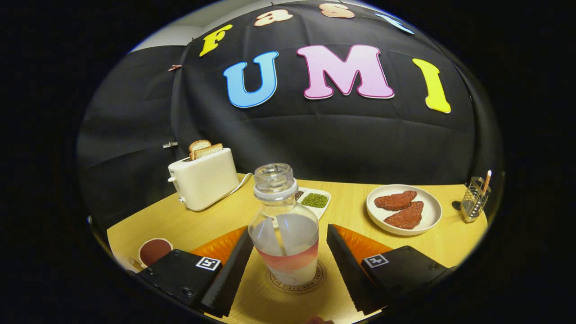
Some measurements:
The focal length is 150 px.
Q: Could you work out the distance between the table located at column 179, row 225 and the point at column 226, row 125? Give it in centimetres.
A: 56.0cm
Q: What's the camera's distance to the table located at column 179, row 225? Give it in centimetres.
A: 28.3cm
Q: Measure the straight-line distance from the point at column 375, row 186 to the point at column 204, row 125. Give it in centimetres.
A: 89.3cm
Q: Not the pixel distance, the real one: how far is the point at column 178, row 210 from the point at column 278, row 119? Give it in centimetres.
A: 53.1cm
